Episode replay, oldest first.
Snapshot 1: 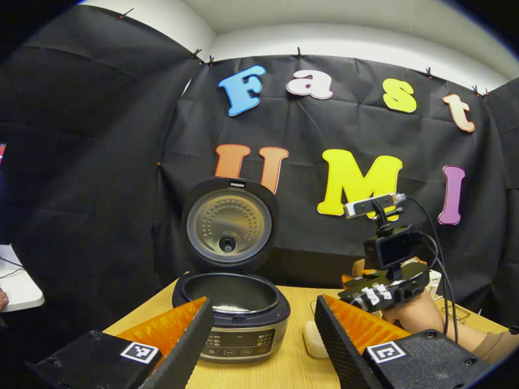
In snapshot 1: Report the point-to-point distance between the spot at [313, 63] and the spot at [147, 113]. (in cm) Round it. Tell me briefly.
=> Roughly 85 cm.
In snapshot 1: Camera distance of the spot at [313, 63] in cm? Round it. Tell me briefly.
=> Somewhere near 85 cm.
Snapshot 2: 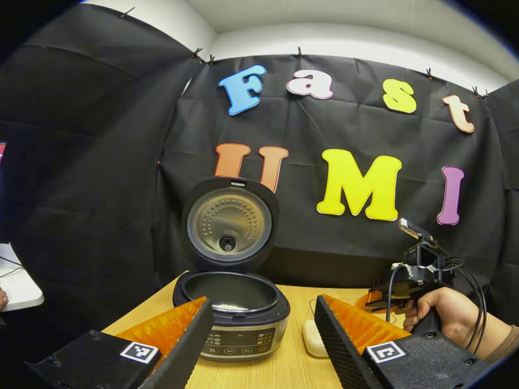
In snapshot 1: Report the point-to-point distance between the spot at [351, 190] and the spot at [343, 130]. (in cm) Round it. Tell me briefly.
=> They're about 28 cm apart.
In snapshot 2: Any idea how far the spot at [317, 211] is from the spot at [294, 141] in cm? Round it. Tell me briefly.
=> approx 33 cm
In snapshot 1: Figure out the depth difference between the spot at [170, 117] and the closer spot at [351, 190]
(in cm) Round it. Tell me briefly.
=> Something like 18 cm.
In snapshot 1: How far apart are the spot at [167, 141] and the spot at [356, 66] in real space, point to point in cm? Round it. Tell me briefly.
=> About 100 cm.
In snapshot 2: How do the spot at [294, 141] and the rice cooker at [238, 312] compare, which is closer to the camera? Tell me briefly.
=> Going with the rice cooker at [238, 312].
